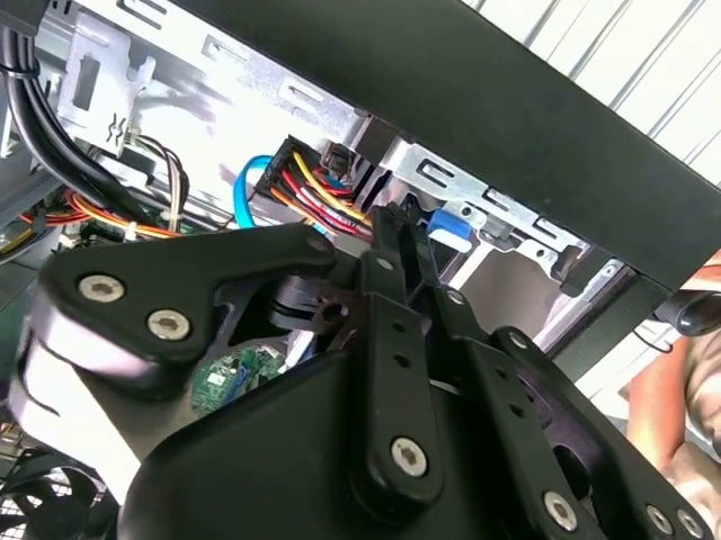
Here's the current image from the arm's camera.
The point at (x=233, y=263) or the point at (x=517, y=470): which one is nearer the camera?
the point at (x=517, y=470)
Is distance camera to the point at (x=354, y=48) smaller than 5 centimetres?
no
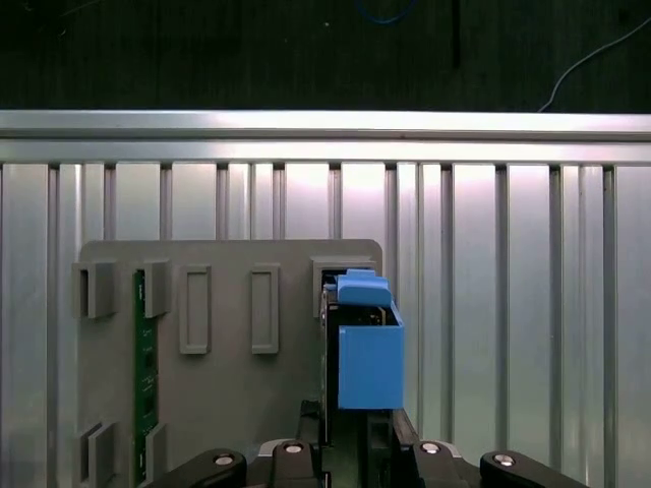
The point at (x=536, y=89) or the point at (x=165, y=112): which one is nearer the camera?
the point at (x=165, y=112)
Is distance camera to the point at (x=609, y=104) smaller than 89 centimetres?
no
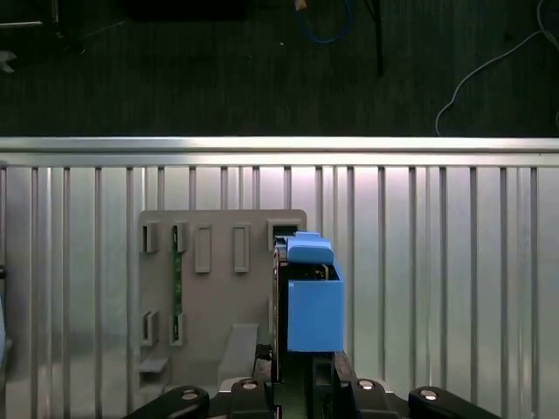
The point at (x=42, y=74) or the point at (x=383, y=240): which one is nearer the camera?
the point at (x=383, y=240)
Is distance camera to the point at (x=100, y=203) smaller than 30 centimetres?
no
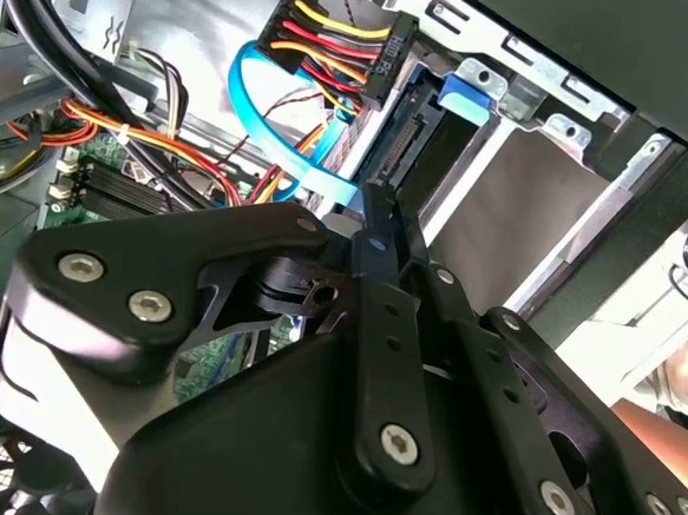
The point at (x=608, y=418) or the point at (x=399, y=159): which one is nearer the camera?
the point at (x=608, y=418)
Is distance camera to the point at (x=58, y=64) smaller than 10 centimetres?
no
